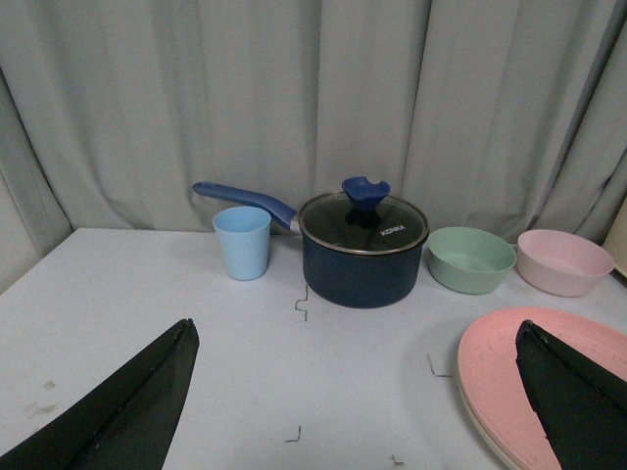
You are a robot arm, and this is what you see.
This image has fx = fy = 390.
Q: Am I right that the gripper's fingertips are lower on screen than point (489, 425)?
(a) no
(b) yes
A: a
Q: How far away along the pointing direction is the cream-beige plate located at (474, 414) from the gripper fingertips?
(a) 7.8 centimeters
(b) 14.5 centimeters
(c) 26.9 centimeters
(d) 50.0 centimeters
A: b
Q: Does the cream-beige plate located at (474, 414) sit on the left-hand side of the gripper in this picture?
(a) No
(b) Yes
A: a
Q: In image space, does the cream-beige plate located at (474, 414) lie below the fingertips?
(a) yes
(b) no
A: a
